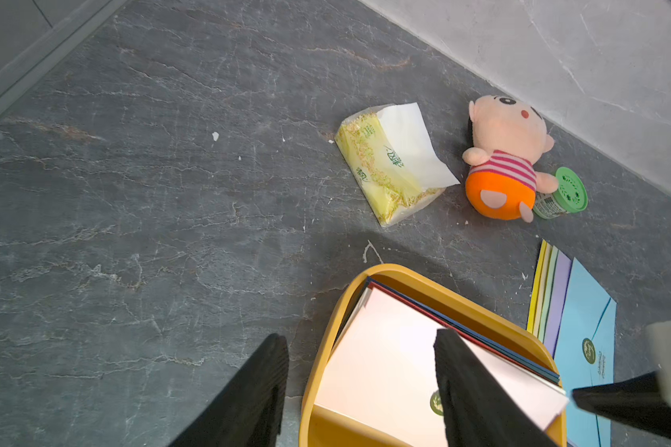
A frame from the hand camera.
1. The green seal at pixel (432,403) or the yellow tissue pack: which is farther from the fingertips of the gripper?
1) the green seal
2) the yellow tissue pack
2) the yellow tissue pack
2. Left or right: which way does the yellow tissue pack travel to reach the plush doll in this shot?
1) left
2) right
2) right
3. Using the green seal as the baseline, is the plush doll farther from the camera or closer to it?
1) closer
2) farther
2) farther
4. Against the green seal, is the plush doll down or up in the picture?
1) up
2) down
1) up
